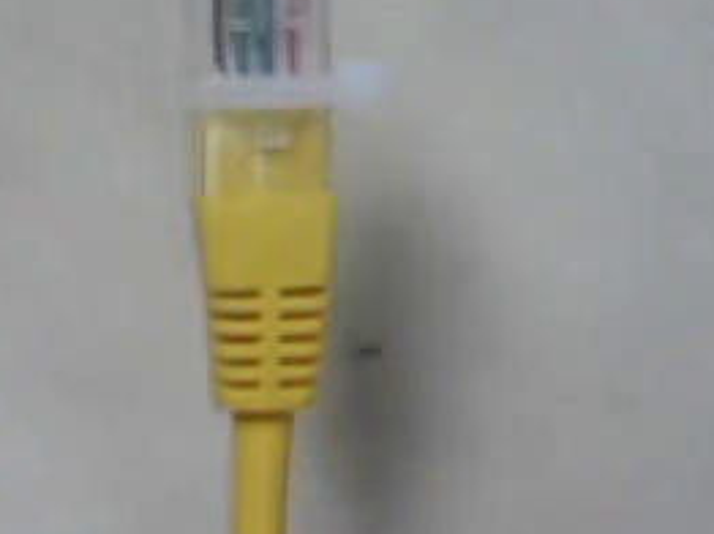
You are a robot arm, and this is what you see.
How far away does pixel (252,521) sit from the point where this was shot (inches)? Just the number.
4.5
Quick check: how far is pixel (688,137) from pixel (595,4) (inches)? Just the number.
0.7
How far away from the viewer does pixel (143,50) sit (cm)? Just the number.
14.7
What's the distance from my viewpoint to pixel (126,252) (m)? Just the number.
0.149
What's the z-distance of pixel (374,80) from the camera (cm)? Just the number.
14.9
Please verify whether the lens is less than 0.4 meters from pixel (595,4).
Yes
